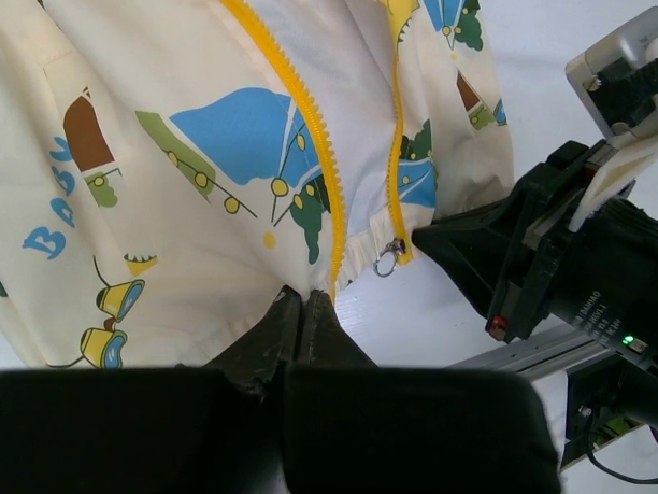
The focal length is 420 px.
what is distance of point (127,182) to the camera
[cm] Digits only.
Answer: 20.9
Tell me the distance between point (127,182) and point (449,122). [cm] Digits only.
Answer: 19.4
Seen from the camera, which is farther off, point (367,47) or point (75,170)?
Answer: point (367,47)
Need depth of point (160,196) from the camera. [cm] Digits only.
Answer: 21.3
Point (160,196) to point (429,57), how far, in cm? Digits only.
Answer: 17.2
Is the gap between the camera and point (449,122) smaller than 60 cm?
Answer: yes
